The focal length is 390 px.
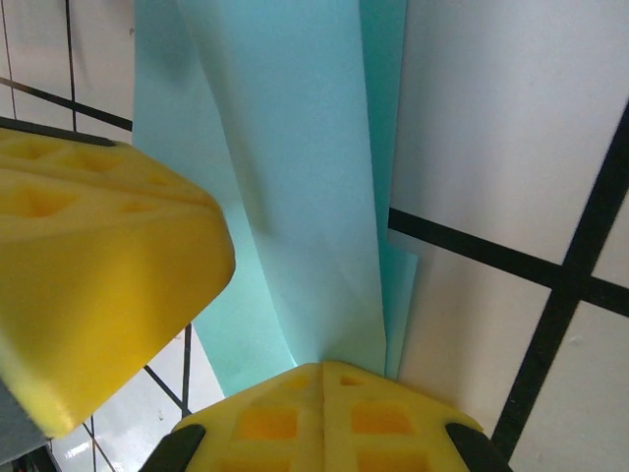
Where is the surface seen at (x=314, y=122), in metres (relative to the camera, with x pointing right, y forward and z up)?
(0.000, 0.077, 0.023)

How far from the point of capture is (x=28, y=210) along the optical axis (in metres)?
0.061

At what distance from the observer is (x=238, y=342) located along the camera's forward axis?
109 millimetres

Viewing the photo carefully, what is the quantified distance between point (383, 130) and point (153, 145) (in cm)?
8.7

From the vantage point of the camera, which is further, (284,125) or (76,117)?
(76,117)

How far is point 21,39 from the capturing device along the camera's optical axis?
0.206 meters

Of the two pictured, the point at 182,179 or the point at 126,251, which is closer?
the point at 126,251

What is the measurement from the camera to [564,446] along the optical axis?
0.204 ft

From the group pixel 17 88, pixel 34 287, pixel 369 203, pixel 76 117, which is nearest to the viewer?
pixel 34 287

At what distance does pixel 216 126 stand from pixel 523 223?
77 millimetres

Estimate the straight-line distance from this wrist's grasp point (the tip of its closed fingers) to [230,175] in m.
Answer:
0.057

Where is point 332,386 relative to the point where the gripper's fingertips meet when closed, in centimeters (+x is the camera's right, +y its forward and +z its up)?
(0.2, -1.7, 0.6)

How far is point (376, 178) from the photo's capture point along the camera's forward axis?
0.073m

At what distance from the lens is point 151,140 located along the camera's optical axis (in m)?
0.127

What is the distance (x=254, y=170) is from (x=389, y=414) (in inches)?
2.32

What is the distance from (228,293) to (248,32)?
67 millimetres

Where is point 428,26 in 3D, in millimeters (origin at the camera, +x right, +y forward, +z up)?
(19, 65, 36)

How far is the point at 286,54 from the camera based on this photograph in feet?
0.255

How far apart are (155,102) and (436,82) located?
0.301 ft

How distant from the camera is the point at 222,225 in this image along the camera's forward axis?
7.0 cm

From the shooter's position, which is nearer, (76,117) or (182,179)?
(182,179)

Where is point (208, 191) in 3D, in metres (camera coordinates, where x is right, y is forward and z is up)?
(-0.030, 0.111, 0.014)

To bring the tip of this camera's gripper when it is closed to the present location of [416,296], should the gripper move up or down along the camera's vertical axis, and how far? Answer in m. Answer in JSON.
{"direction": "up", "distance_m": 0.023}

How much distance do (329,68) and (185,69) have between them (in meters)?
0.055

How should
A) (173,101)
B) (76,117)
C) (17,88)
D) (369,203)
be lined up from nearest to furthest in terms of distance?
(369,203), (173,101), (76,117), (17,88)

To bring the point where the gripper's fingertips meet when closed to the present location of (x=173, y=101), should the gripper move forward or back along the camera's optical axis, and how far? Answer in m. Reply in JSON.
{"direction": "forward", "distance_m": 0.022}

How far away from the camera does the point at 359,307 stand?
0.263ft
